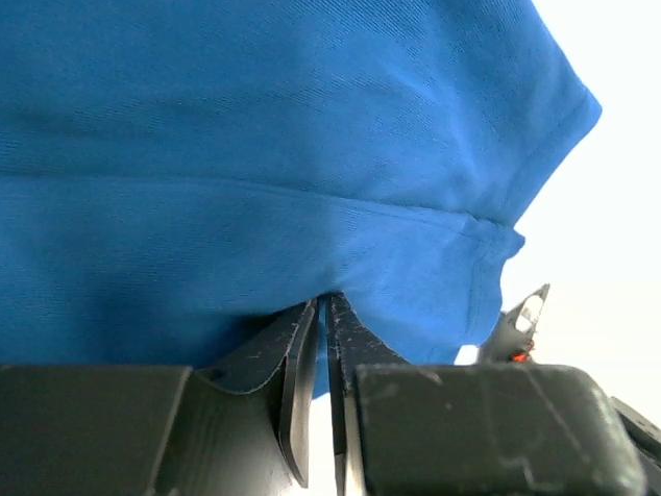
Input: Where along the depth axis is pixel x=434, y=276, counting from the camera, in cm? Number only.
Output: 18.3
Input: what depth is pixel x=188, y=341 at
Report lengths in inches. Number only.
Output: 4.5
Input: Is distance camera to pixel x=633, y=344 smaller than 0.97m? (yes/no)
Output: Yes.
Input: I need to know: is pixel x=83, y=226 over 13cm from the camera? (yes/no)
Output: No.
